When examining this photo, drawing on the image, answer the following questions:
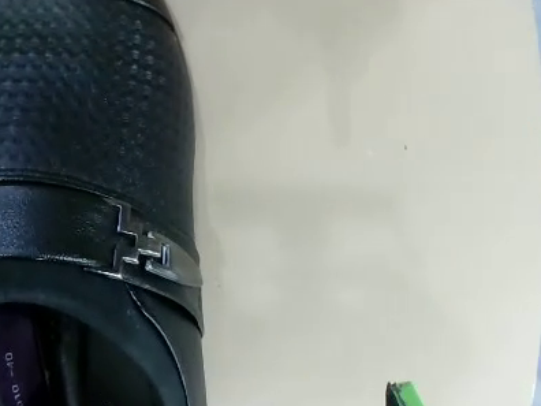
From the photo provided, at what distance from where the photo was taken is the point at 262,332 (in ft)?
0.75

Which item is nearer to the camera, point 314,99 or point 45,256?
point 45,256

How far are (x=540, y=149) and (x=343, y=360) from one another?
0.475 feet

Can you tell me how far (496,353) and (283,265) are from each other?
0.438 feet

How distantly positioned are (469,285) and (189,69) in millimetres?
168

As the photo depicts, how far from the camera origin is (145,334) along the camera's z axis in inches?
5.18

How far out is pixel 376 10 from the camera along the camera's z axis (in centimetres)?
20.2

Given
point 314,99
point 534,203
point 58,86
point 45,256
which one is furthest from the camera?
point 534,203

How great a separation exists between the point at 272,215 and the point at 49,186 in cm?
10.8

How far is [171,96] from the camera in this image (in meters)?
0.17

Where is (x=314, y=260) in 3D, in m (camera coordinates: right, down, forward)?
(0.020, 0.026, 0.223)

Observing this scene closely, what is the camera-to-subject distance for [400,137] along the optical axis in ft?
0.70

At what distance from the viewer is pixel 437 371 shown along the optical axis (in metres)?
0.24

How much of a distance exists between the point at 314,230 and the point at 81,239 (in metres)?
0.12

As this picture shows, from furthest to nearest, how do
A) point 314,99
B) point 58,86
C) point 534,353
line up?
point 534,353
point 314,99
point 58,86

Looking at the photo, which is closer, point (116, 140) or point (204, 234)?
point (116, 140)

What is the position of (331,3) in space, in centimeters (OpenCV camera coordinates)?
(2.6, -8.5, 19.9)

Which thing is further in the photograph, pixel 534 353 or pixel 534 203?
pixel 534 353

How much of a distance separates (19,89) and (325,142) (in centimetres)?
12.6

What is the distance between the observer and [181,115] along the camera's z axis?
172 mm

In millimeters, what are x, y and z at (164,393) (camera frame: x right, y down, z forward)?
(-31, 56, 137)

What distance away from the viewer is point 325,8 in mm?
200

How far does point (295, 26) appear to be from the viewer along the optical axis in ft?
0.66
